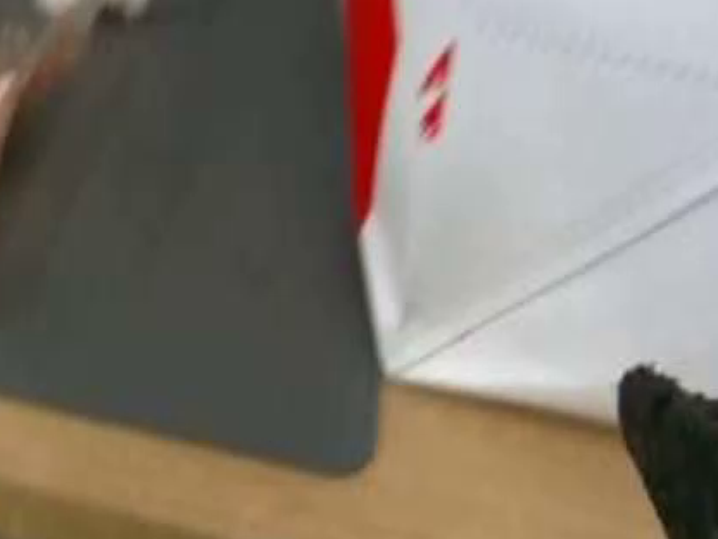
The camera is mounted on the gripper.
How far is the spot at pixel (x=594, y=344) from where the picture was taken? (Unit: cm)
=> about 28.6 cm
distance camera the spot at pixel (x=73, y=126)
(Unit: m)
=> about 0.386 m
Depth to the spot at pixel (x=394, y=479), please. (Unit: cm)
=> about 27.6 cm
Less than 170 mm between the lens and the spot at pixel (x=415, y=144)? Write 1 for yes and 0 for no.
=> 0
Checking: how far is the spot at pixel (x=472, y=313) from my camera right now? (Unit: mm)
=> about 292 mm
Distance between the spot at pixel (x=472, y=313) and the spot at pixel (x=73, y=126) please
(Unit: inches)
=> about 8.1 in
